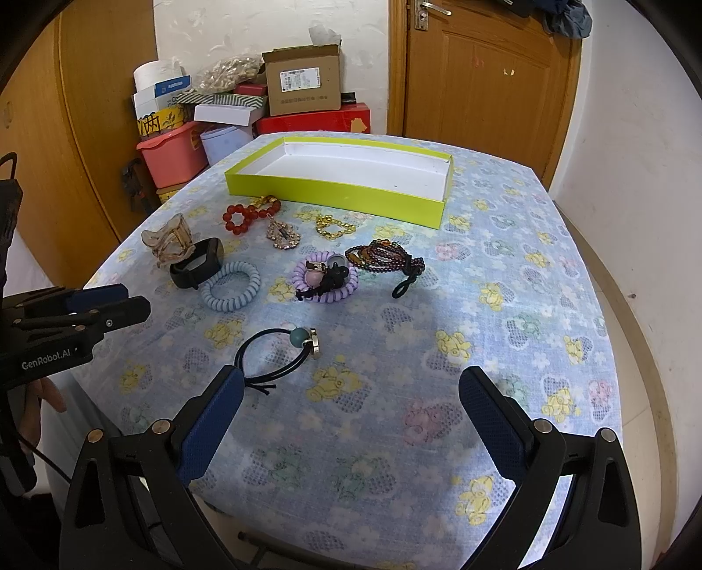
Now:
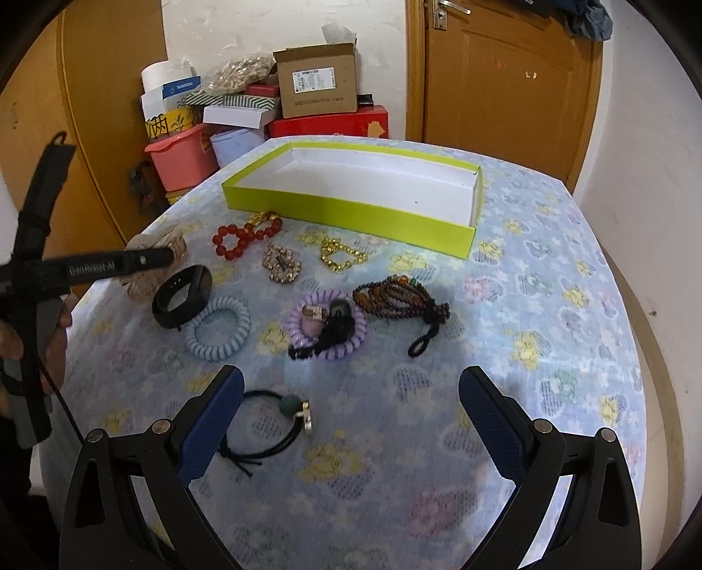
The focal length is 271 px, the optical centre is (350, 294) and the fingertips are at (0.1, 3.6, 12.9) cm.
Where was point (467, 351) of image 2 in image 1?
[440, 296]
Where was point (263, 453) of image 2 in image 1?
[277, 373]
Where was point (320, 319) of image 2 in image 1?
[320, 270]
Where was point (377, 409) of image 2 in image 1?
[369, 338]
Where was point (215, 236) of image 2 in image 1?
[225, 214]
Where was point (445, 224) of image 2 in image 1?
[420, 199]
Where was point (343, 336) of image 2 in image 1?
[340, 283]
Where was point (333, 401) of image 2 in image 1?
[333, 333]
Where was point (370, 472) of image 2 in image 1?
[367, 388]
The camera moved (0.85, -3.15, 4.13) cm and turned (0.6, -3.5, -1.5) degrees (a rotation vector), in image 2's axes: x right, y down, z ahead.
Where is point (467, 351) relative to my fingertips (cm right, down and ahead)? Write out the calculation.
Match in image 1: (440, 296)
Lens distortion: too large to triangulate
Depth by eye ≈ 15.9 cm
Right of the camera ≈ 7.5 cm
Down from the camera ≈ 3.7 cm
From the fingertips = (right, down, depth) − fingertips = (7.5, 3.7, 15.9) − (0.1, 3.6, 12.9) = (7.4, 0.1, 3.0) cm
Between the fingers? no
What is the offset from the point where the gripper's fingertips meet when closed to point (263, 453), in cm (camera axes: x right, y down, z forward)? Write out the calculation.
Match in image 1: (277, 373)
Lens distortion: too large to triangulate
Depth by eye ≈ 11.3 cm
Right of the camera ≈ -4.3 cm
Down from the camera ≈ 7.9 cm
From the fingertips = (right, down, depth) − fingertips = (-4.3, 7.9, 11.3) − (0.1, 3.6, 12.9) = (-4.4, 4.3, -1.6) cm
Between the fingers? no
